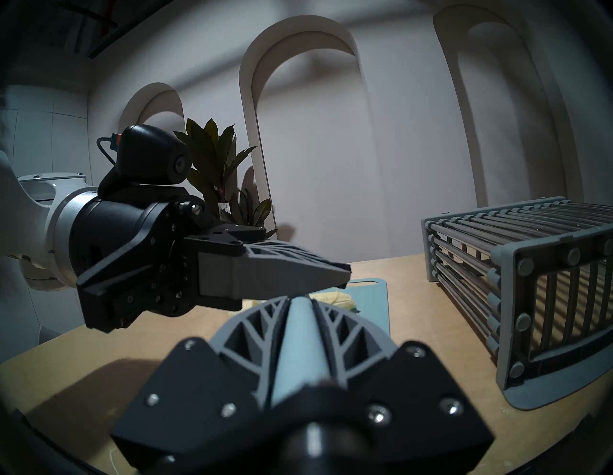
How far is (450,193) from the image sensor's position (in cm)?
124.6

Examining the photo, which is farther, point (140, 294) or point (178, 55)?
point (178, 55)

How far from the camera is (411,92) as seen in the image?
1.225 m

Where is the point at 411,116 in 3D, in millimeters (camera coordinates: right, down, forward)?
(615, -694, 1246)

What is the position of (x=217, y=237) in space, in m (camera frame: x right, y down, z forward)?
(-0.049, 0.000, 0.132)

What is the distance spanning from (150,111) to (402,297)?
100.02 inches

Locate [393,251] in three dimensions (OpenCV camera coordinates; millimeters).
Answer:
(542, 84, 1381)

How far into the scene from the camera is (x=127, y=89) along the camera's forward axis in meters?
1.721

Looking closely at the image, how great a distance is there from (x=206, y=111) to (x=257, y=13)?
796 millimetres

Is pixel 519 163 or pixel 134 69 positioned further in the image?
pixel 134 69

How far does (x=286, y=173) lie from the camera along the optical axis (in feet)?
5.495

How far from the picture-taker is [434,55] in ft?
3.783

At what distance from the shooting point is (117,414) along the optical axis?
14.6 centimetres

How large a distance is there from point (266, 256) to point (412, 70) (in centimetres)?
159.7

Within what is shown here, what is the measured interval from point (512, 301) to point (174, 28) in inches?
100.62

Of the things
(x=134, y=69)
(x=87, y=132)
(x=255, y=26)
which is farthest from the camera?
(x=87, y=132)

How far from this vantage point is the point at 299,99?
61.98 inches

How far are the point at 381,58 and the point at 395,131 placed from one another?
45.4 cm

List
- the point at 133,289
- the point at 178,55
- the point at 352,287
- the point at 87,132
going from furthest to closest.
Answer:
the point at 87,132 → the point at 178,55 → the point at 352,287 → the point at 133,289

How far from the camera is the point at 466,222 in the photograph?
25.0cm

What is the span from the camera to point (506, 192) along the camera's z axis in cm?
131.1

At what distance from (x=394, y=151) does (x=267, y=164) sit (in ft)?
2.914

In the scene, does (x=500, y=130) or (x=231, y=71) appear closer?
(x=500, y=130)
